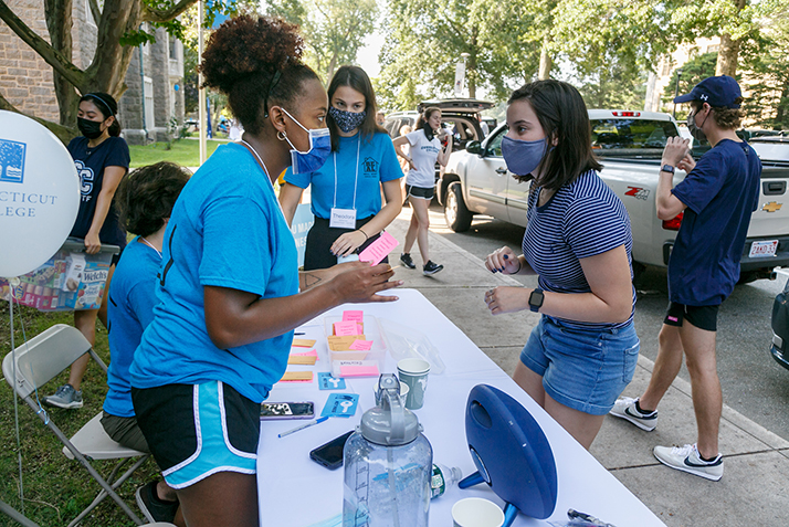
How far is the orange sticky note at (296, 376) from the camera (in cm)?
199.3
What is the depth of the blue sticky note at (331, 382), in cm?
194.3
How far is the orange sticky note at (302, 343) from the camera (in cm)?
228.5
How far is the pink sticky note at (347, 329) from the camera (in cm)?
222.5
